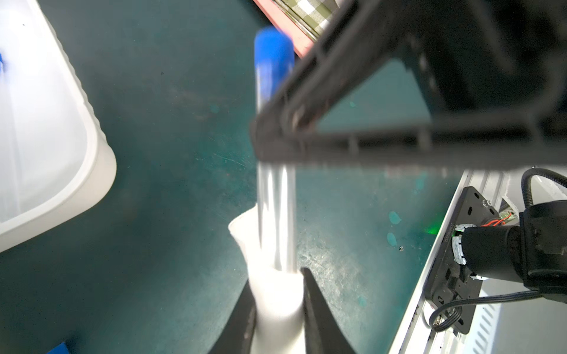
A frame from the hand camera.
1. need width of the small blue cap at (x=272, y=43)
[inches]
0.6 in
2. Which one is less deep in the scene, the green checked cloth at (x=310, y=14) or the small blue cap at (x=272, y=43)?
The small blue cap
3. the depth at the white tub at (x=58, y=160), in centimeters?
18.8 cm
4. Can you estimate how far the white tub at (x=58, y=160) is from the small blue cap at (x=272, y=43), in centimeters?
24.1 cm
